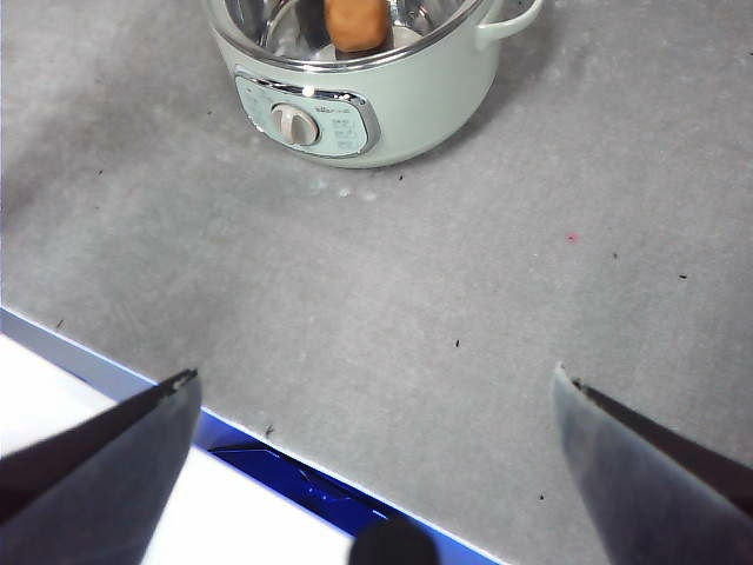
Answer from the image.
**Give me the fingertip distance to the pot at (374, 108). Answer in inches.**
Approximately 12.0 inches.

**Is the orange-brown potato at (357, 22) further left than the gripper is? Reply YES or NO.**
YES.

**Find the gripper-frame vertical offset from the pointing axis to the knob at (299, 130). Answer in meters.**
0.032 meters up.

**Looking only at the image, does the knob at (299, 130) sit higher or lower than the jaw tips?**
Higher.

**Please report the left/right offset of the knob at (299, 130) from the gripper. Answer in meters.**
0.067 meters left.

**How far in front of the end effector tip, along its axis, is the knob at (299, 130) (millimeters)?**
Approximately 314 millimeters.

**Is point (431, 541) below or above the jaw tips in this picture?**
Below.

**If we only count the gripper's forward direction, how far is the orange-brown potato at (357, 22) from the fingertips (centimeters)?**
Approximately 37.1 centimeters.

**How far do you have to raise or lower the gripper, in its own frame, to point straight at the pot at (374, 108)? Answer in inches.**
1.9 inches up.

